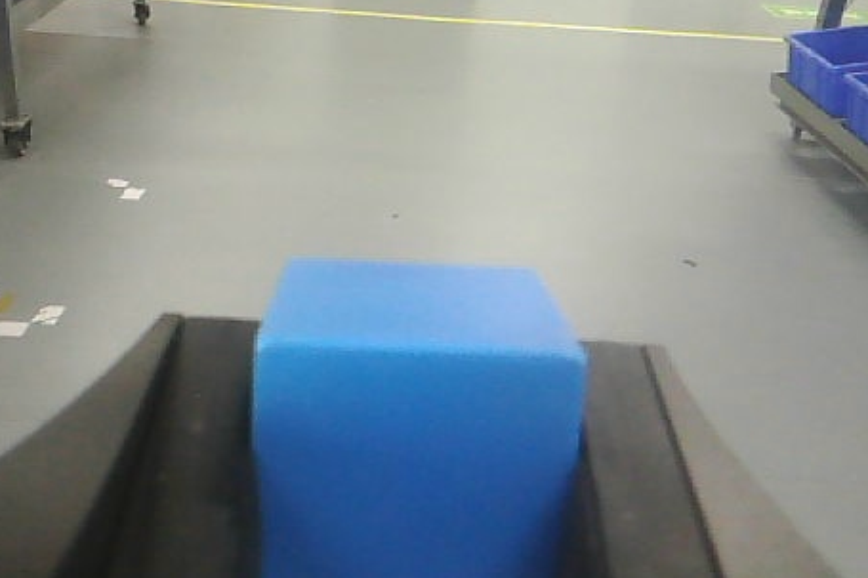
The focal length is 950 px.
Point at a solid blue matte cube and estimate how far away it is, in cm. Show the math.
Pixel: (420, 388)
Edge pixels: (255, 448), (577, 461)
Size in the image = sqrt((577 - 255)**2 + (461 - 448)**2) = 322 px
Real size ~ 3.2 cm
Distance from the camera = focal length * real size / size in the image = 950 * 3.2 / 322 = 9.4 cm
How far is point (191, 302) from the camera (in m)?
1.922
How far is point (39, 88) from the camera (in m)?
2.956
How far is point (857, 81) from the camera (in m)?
2.409
